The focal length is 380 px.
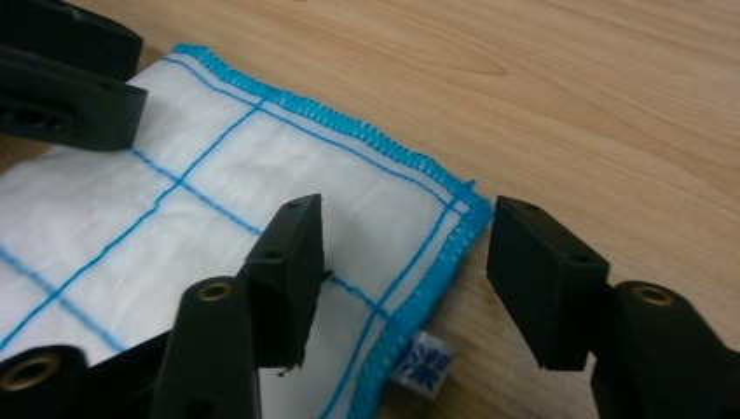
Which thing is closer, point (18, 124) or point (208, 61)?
point (18, 124)

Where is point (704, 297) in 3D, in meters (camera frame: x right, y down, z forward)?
(0.095, 0.025, 0.106)

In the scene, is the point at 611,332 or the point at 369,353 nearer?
the point at 611,332

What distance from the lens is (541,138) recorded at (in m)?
0.133

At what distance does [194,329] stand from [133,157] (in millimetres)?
99

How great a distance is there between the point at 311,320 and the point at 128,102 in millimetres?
96

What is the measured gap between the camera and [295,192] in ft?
0.360

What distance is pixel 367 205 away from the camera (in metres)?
0.101

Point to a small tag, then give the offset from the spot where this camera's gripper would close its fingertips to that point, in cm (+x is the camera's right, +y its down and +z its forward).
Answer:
(423, 360), offset (0.6, 3.2, -1.1)

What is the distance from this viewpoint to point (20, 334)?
98 mm

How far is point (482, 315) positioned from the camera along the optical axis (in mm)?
107

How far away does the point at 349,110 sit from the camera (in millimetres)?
142

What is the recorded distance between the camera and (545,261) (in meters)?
0.072

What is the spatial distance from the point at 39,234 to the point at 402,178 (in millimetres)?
115

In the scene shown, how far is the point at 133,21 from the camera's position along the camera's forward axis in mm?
173

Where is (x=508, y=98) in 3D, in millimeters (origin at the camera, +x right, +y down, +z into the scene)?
(53, -42, 141)

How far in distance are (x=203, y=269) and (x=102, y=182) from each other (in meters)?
0.052

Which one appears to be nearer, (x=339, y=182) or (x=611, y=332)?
(x=611, y=332)
